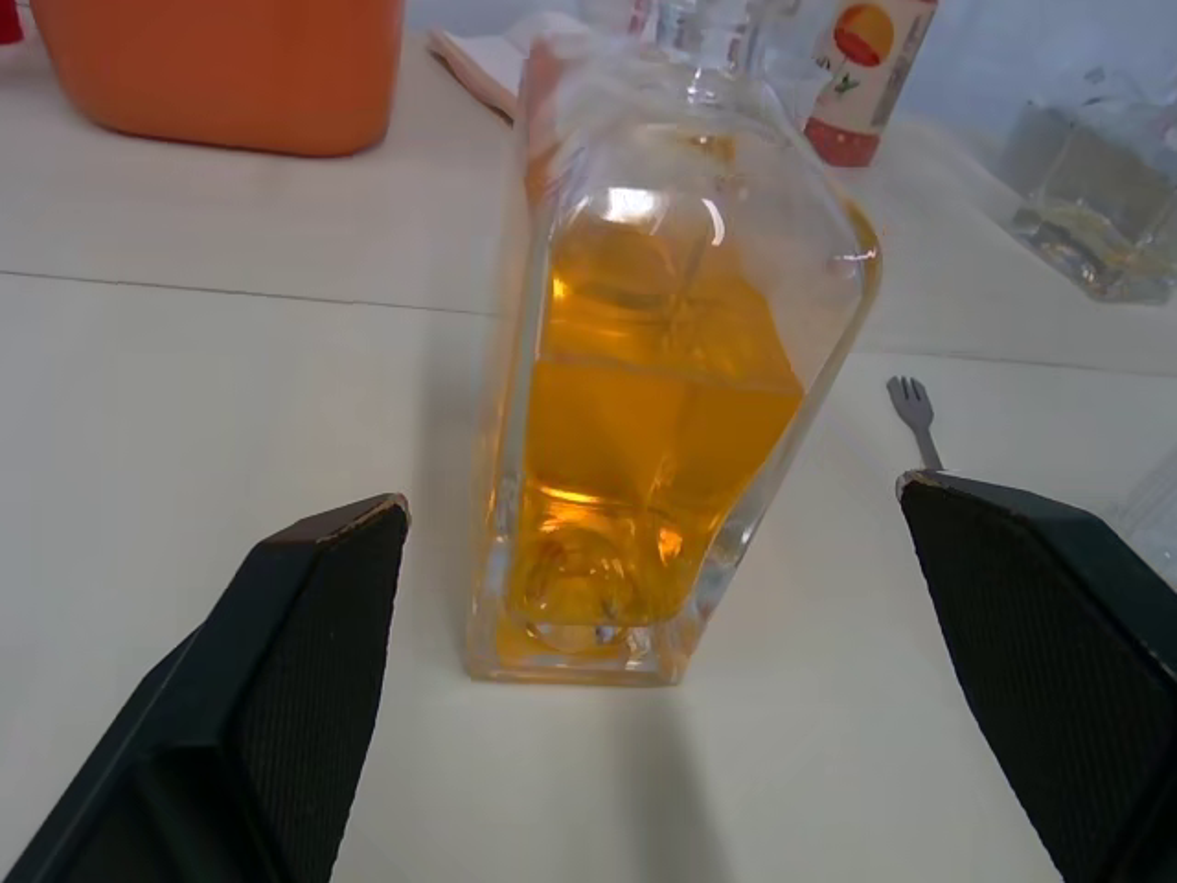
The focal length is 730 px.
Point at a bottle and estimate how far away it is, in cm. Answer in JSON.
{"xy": [868, 50], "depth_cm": 46.3}
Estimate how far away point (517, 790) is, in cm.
15.1
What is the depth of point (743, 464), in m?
0.12
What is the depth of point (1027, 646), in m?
0.07
